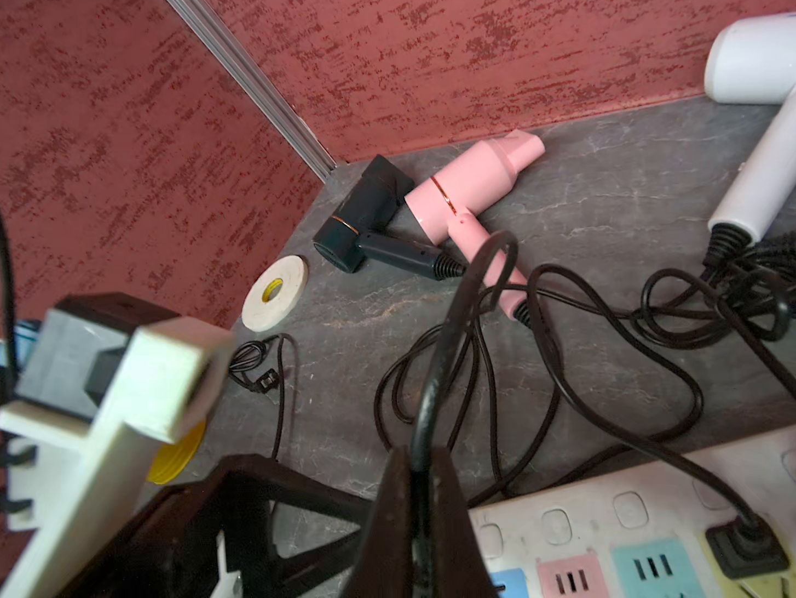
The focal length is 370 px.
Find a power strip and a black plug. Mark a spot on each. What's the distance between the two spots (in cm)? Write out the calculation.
Power strip: at (602, 537), depth ≈ 20.2 cm
Black plug: at (748, 551), depth ≈ 16.1 cm
Gap across the image ≈ 5.0 cm
Depth gap = 20.2 - 16.1 = 4.1 cm
Straight-line distance = sqrt(gap across the image^2 + depth gap^2) = sqrt(5.0^2 + 4.1^2) = 6.5 cm
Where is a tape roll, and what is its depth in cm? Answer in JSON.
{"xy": [277, 288], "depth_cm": 58.0}
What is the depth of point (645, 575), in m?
0.18
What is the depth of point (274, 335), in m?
0.52
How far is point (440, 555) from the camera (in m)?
0.06
